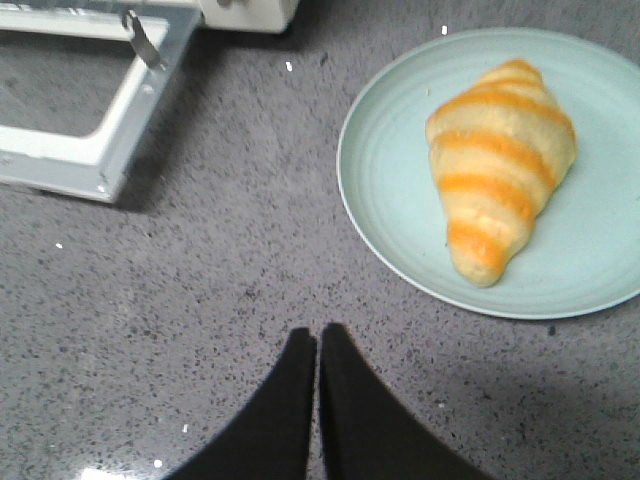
I'm curious how wide the bread is. 7.8cm
The pale green plate @ column 390, row 191 is how far from the bread @ column 500, row 160? 7.1cm
What depth does the camera see the pale green plate at? 30.7cm
